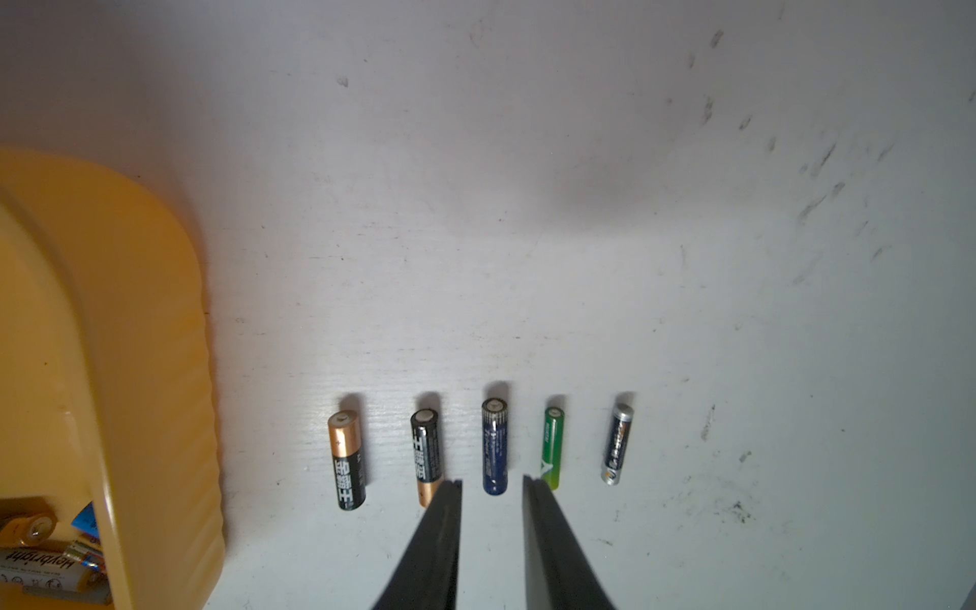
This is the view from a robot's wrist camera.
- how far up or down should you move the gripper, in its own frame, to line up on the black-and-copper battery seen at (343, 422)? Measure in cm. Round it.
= 4 down
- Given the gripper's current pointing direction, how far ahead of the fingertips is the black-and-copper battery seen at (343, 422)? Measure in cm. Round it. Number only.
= 6
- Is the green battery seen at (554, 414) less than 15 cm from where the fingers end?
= Yes.
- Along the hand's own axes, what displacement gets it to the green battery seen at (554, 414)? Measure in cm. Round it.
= 3 right, 4 down and 7 forward
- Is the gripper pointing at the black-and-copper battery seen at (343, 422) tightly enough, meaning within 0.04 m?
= No.
